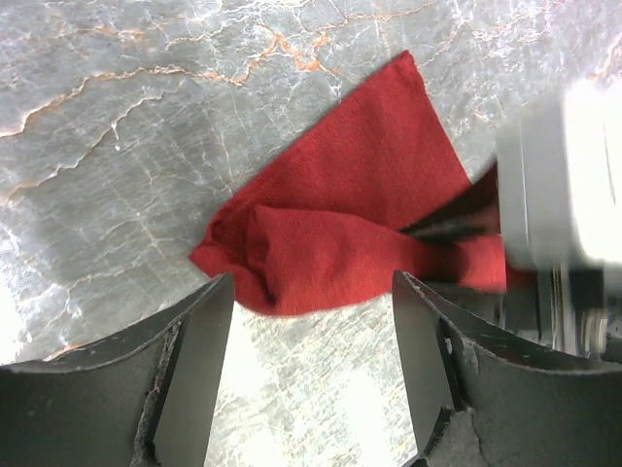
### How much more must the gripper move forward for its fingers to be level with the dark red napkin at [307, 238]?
3.4 centimeters

